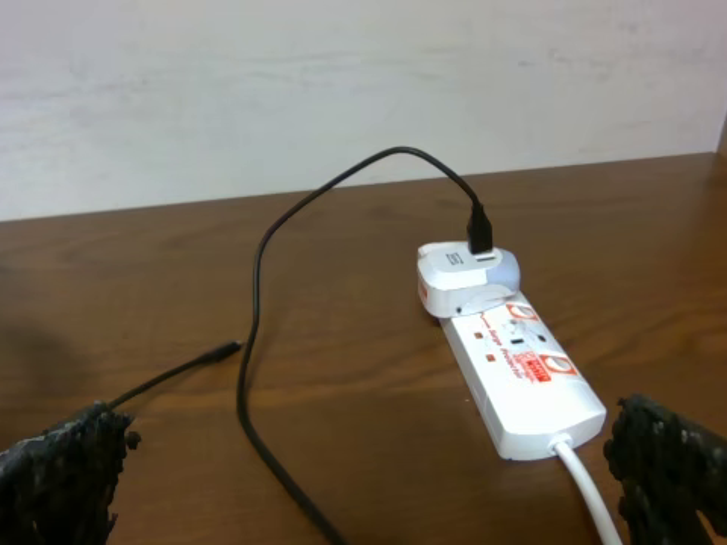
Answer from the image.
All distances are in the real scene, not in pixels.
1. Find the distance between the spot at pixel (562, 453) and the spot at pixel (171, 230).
43.7 cm
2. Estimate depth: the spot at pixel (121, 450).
9.4 cm
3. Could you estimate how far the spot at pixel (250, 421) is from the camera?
30.6 cm
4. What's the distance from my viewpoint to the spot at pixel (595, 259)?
44.4 cm
